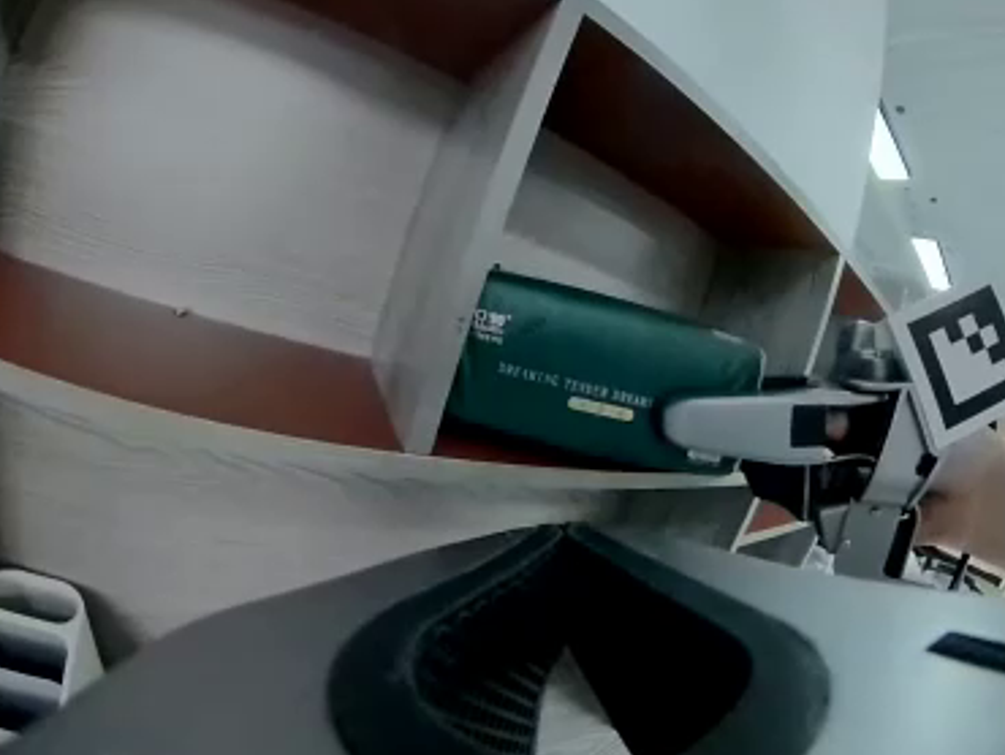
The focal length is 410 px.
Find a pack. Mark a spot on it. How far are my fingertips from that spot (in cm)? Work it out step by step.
Where the fingertips would meet: pixel (577, 520), depth ≈ 11.0 cm
Pack: pixel (585, 373), depth ≈ 19.1 cm
Forward = object depth - fingertip depth = 19.1 - 11.0 = 8.1 cm
Right of the fingertips ≈ 0.9 cm
Down from the fingertips ≈ -3.4 cm
Total distance = √(forward² + right² + down²) = √(8.1² + 0.9² + (-3.4)²) = 8.8 cm
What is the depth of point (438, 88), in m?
0.24
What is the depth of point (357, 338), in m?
0.26
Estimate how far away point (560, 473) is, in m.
0.20
